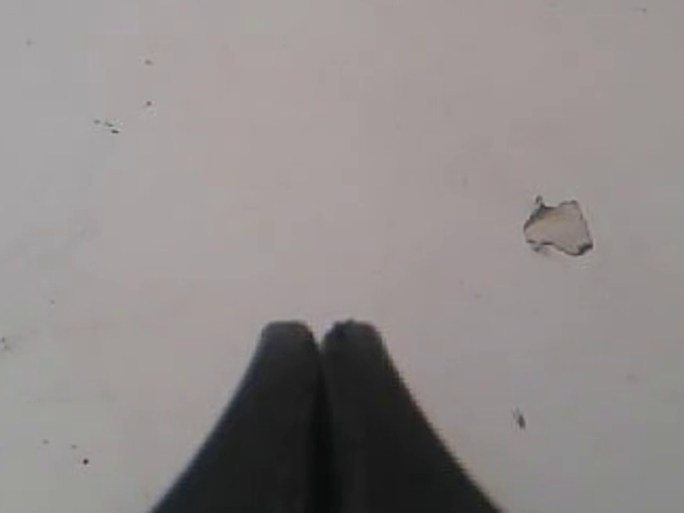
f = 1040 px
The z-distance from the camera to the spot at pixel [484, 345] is 29 centimeters.
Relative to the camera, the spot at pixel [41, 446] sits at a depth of 25 centimeters.
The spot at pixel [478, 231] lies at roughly 31 centimeters from the camera.
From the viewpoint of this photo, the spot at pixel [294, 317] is 28 centimeters away.
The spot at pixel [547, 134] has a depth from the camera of 34 centimeters.
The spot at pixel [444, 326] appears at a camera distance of 29 centimeters.
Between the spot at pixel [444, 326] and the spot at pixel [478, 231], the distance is 4 centimeters.
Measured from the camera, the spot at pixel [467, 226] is 31 centimeters away.
